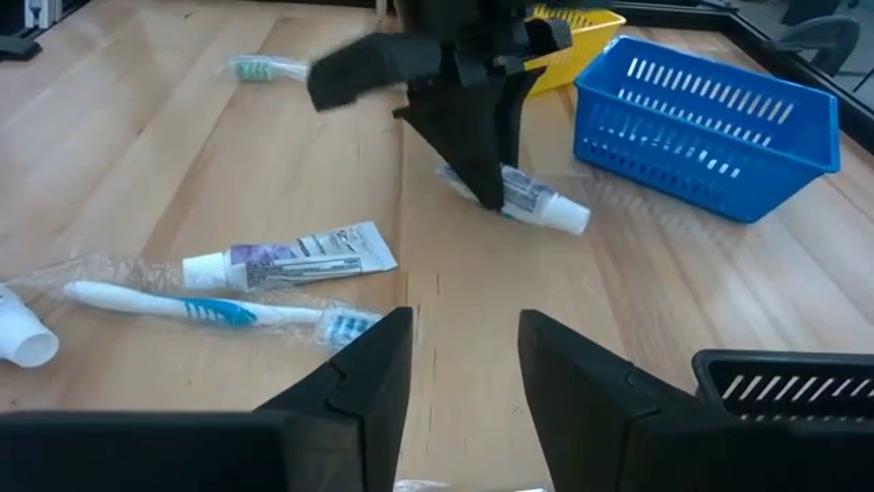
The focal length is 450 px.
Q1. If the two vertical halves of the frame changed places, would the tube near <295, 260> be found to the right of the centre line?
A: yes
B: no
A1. A: yes

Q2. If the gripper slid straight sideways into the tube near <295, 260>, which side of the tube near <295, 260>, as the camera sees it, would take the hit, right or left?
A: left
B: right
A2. B: right

